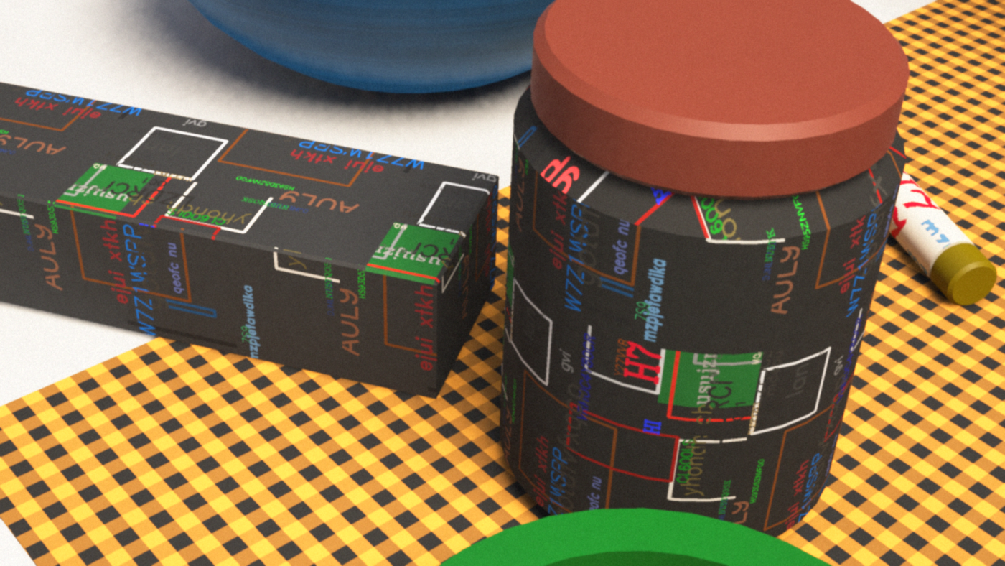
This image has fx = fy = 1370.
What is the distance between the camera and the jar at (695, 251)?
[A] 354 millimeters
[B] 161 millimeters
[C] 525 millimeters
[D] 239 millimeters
D
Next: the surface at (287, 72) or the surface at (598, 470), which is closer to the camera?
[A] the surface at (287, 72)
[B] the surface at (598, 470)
B
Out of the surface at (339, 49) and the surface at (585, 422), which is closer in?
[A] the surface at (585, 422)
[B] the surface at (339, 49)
A
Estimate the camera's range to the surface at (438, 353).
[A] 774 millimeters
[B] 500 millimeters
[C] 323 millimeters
C
